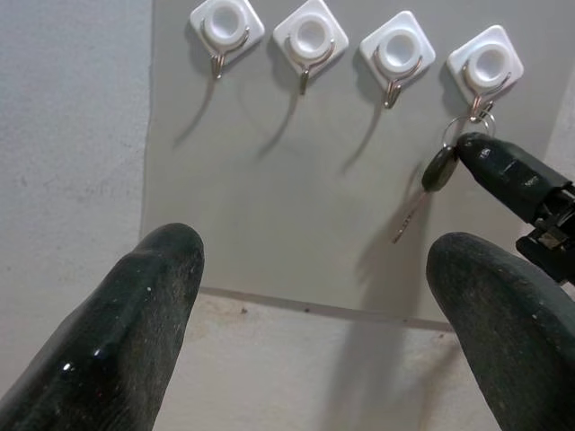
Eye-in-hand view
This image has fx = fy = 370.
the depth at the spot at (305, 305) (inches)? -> ~12.2 inches
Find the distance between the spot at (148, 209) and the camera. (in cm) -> ~29.1 centimetres
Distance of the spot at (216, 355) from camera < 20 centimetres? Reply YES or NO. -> NO
